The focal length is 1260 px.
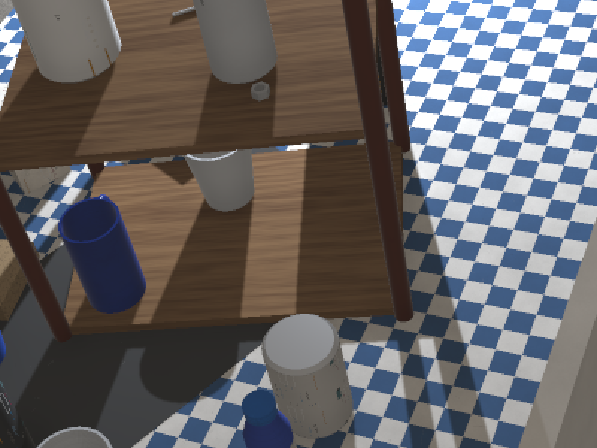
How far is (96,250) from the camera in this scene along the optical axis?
1.306 m

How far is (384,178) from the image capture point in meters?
1.171

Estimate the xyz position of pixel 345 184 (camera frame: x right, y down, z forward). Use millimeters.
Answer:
(54, -46, 1459)

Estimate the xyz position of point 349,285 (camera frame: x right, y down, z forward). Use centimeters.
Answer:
(5.5, 6.6, 135.1)

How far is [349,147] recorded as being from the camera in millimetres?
1502

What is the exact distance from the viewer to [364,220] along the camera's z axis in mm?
1415

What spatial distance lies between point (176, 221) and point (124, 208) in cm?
7.4

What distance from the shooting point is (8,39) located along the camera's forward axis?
179.5 cm

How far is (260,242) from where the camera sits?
4.648 ft

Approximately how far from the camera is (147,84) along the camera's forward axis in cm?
124.0

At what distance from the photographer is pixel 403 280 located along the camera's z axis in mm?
1275

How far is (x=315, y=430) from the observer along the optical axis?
122.2 centimetres

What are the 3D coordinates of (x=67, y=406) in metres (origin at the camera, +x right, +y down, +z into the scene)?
(-0.243, 0.193, 1.312)
